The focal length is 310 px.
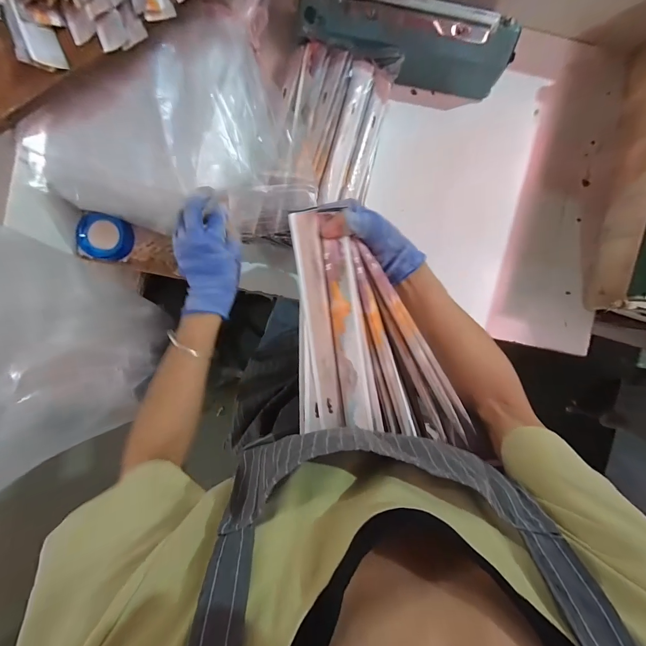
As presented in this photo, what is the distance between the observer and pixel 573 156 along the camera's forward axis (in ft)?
1.706

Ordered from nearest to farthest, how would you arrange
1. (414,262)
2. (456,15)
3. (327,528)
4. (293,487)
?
1. (327,528)
2. (293,487)
3. (414,262)
4. (456,15)

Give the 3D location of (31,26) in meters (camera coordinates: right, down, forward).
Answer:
(-0.283, -0.287, 0.303)

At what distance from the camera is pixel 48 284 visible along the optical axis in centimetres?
36.7

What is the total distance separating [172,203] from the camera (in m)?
0.390

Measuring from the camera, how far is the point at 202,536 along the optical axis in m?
0.207

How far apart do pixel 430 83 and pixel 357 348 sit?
0.452 meters

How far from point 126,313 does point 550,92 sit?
0.766m

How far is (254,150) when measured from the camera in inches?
16.09

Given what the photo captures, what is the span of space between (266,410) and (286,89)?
0.461 m

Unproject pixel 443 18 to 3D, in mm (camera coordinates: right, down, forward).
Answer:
(163, -409, 419)

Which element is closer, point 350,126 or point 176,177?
point 176,177

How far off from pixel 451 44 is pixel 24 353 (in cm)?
66.9

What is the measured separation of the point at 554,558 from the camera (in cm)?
17.7

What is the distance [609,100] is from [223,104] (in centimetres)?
60.5

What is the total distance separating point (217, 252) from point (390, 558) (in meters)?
0.335

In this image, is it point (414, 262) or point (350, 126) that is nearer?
point (414, 262)

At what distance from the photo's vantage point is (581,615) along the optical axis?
0.507 ft

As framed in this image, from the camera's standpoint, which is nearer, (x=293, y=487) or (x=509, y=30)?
(x=293, y=487)

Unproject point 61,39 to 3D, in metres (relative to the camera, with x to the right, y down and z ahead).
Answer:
(-0.266, -0.289, 0.318)

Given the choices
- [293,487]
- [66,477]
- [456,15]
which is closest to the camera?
[293,487]

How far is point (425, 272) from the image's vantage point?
1.176ft

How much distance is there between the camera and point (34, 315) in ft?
1.155
